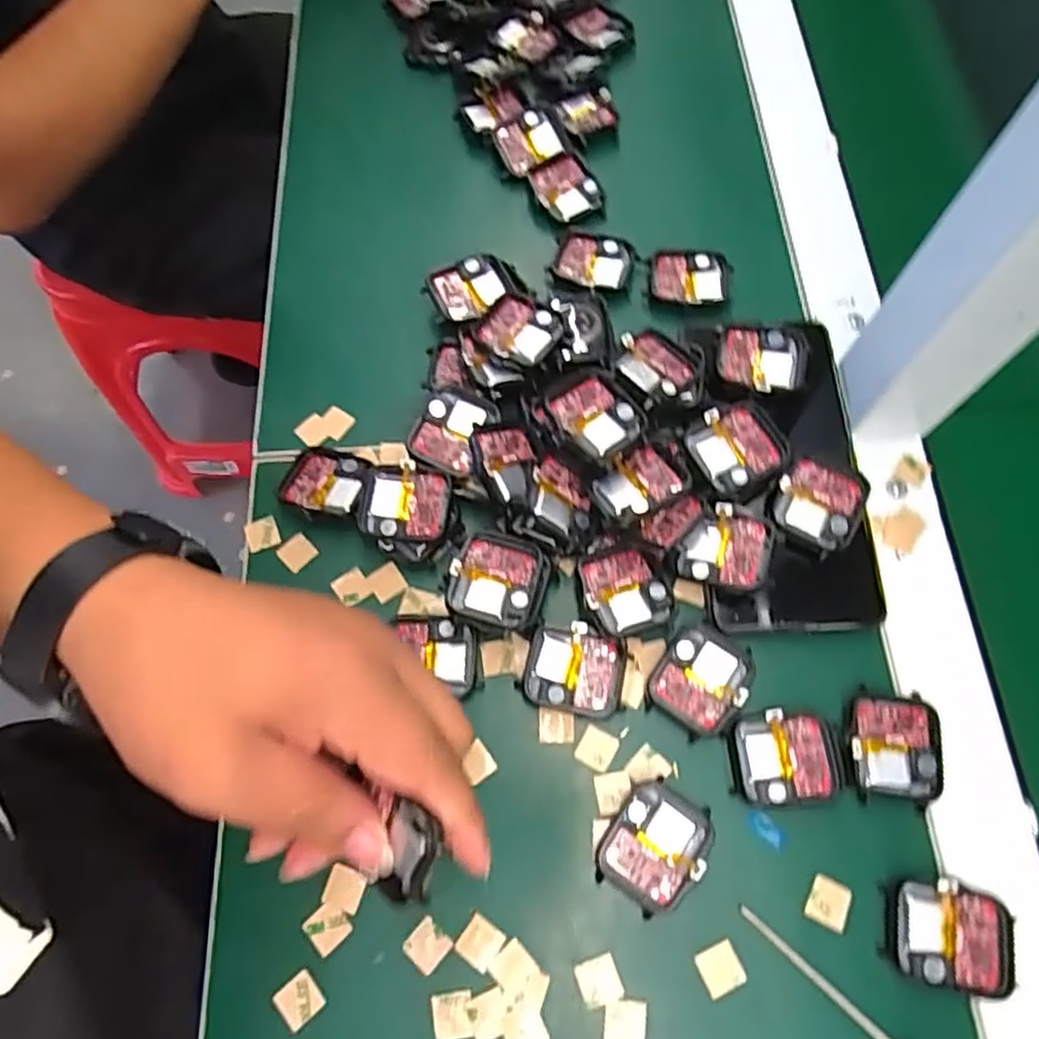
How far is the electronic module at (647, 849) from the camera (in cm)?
29.0
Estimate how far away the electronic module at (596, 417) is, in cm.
32.9
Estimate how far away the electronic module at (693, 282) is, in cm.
39.2
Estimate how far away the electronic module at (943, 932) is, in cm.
27.6
